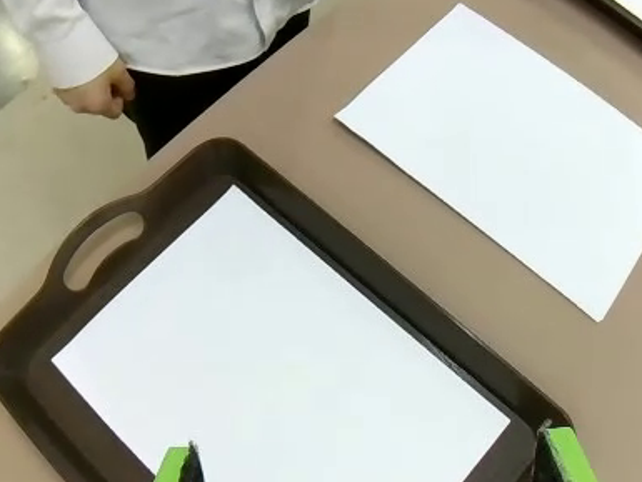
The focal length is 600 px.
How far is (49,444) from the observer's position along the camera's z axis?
16.16 inches

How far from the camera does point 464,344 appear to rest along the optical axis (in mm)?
442

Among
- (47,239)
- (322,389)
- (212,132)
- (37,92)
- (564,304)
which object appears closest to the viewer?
(322,389)

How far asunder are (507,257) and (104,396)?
0.348 metres

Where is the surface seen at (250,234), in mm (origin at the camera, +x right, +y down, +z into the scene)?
(-57, -6, 492)

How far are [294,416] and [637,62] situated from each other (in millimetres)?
523

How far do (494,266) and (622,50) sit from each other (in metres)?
0.321

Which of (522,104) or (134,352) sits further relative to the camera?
(522,104)

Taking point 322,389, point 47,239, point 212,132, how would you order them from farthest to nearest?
point 47,239
point 212,132
point 322,389

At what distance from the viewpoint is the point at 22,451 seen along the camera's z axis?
1.386ft

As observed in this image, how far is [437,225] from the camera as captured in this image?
0.505 m

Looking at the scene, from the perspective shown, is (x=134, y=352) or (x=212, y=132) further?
(x=212, y=132)

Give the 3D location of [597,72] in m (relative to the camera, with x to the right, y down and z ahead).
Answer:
(0.293, -0.182, 0.580)

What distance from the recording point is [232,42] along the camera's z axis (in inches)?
27.13

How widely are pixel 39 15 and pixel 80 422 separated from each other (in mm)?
389

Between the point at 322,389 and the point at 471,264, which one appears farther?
the point at 471,264

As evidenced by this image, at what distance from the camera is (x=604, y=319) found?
0.477m

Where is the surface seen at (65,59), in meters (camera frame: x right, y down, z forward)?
(-0.261, -0.187, 0.562)

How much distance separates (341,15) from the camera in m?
0.593

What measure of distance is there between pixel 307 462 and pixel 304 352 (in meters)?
0.084

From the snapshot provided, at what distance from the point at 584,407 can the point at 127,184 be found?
0.426m

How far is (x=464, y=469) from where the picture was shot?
1.386 feet

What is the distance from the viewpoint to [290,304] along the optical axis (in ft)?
1.540
